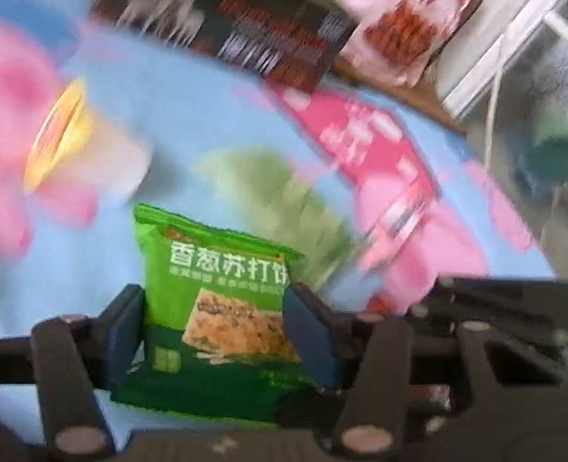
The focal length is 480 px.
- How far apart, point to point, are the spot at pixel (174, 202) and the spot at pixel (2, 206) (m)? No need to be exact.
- 0.08 m
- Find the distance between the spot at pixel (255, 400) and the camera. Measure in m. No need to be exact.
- 0.14 m
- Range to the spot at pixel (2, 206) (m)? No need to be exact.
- 0.17 m
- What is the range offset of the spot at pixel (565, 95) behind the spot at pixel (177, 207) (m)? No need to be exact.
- 0.42 m
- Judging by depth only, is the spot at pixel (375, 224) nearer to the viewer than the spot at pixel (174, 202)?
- no
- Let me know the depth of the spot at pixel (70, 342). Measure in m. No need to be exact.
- 0.09 m
